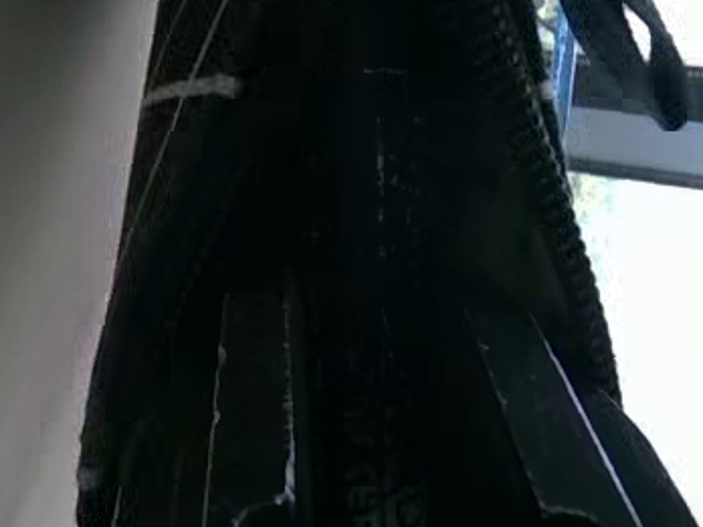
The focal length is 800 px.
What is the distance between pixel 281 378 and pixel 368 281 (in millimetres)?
16

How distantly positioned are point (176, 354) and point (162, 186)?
0.053 feet

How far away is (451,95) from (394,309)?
0.070 ft

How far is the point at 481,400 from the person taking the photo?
2.67 inches

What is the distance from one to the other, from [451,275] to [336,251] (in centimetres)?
1.1

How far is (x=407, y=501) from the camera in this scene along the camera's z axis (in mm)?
74

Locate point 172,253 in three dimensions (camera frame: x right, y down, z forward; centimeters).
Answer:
(-1.7, -0.1, 7.5)

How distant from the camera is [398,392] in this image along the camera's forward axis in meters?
0.076

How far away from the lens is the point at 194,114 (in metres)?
0.076

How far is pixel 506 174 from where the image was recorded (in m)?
0.078

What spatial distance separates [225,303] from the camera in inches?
2.96

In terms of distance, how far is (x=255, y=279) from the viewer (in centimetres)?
7.8

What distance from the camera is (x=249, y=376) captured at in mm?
65

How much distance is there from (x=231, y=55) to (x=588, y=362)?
0.144 feet

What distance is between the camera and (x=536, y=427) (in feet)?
0.210

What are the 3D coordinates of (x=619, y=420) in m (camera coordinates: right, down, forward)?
(0.022, 0.013, 0.069)

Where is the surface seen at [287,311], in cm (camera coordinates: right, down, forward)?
(-0.6, 0.4, 7.4)
